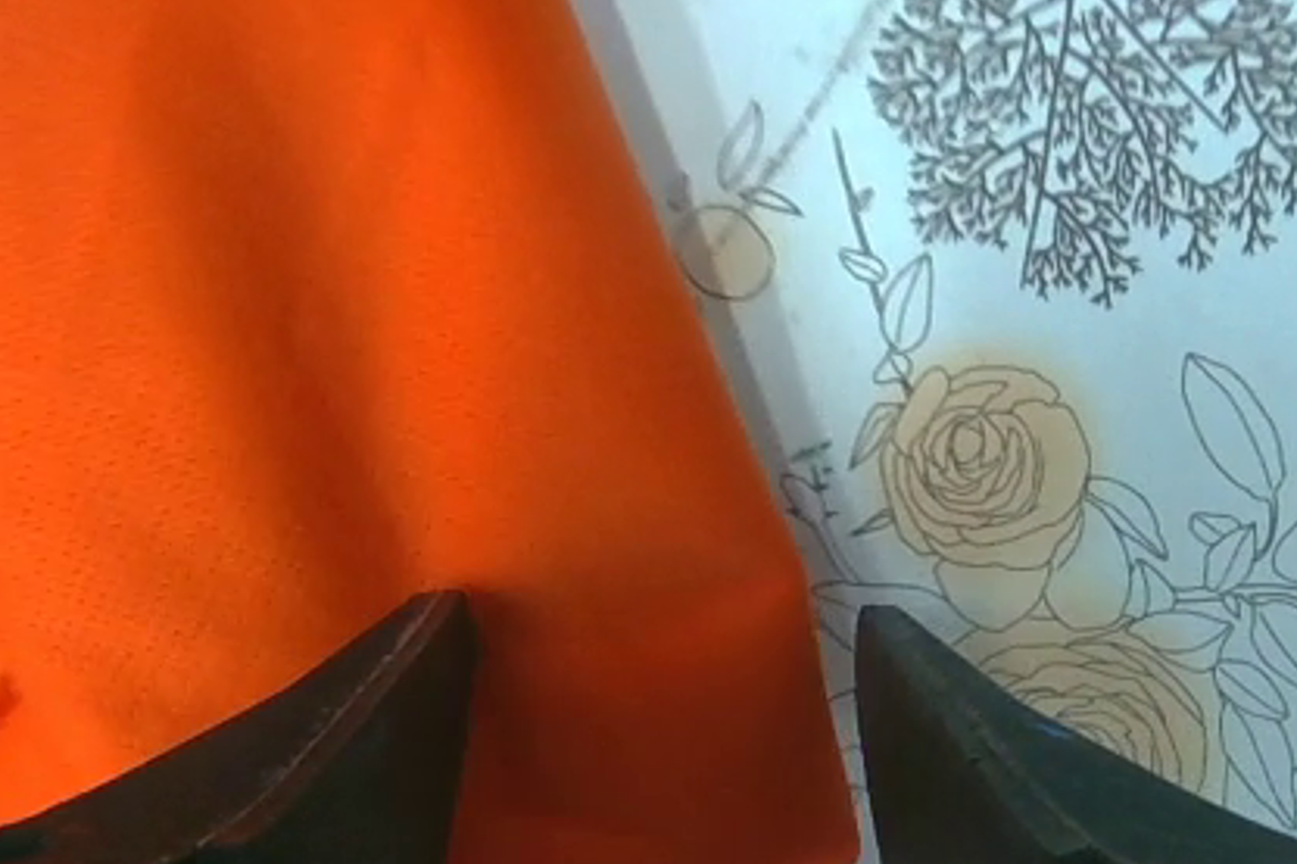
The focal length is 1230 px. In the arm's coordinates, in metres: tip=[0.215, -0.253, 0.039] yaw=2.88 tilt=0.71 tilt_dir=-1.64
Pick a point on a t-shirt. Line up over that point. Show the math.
T-shirt: pixel (191, 294)
Where the gripper would land: (660, 626)
Gap right in the image ≈ -0.053 m
Gap up in the image ≈ 0.040 m
Image right, in the arm's axes = (cos(yaw), sin(yaw)) = (cos(2.88), sin(2.88)) = (-0.966, 0.259)
Image up, in the arm's axes = (-sin(yaw), cos(yaw)) = (-0.259, -0.966)
Move = gap right × image right + gap up × image up = -0.053 × (-0.966, 0.259) + 0.040 × (-0.259, -0.966) = (0.041, -0.052) m
Target = tip + move = (0.215, -0.253) + (0.041, -0.052) = (0.256, -0.305) m
Distance to move = √(0.041² + (-0.052)²) = 0.066 m
Lined up already (within 0.02 m)? 0.066 ≥ 0.02, so no
